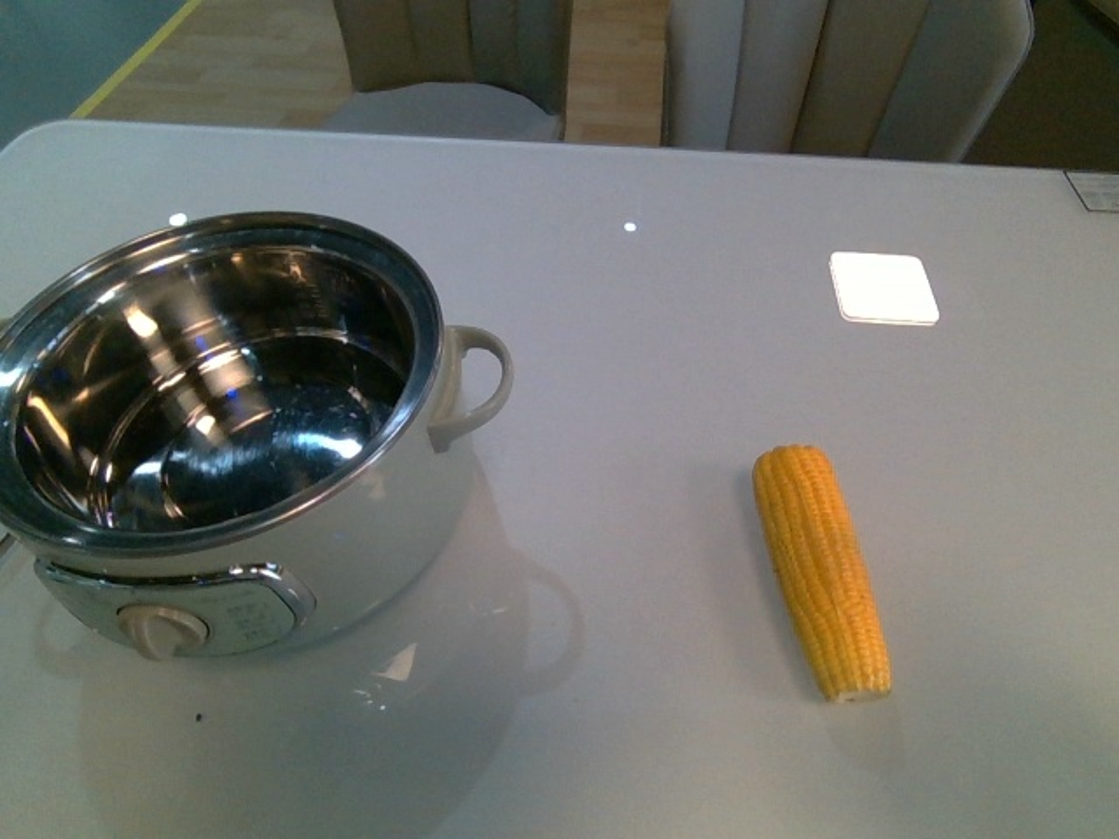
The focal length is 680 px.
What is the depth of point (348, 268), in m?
0.43
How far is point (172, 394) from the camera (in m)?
0.45
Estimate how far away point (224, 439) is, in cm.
46.2
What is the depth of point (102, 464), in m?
0.42
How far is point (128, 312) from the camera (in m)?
0.41
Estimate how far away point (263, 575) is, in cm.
32.1
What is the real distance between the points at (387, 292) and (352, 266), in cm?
5.0
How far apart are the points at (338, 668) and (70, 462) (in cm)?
20.3
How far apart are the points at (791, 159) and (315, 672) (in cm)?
102.0
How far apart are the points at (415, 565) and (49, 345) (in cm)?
24.0
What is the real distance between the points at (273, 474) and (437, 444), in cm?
12.7
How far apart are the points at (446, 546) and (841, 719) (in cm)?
25.2
